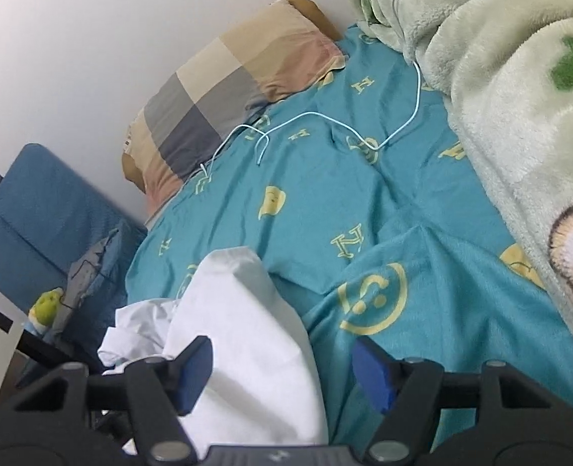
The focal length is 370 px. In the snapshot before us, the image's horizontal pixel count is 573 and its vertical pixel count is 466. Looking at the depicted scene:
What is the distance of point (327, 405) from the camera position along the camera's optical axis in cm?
27.7

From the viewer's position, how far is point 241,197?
684 mm

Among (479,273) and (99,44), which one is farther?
(99,44)

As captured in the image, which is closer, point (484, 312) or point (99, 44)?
point (484, 312)

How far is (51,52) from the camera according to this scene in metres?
1.045

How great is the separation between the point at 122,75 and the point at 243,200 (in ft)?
2.815

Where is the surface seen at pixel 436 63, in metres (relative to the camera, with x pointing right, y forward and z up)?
(0.140, 0.305, 0.160)

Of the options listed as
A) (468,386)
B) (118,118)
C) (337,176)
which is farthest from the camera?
(118,118)

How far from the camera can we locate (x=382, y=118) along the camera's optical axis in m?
0.552

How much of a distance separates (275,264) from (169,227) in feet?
1.564

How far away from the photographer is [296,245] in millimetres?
471

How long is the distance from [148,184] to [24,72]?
28.43 inches

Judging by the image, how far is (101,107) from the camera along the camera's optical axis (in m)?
1.194

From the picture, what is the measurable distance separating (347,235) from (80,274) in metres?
1.028

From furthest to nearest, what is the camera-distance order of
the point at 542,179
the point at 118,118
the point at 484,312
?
the point at 118,118 > the point at 484,312 > the point at 542,179

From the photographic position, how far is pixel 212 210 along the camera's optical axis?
2.447ft

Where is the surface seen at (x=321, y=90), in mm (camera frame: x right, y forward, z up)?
(80, 799, 321)

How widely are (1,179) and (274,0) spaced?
1.310 m

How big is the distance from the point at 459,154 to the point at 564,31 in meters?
0.240

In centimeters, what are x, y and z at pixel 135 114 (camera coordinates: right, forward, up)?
(-54.4, 123.3, 43.7)

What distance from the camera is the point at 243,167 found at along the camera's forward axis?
2.494 ft

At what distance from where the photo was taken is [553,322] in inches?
8.39

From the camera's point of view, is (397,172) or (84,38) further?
(84,38)
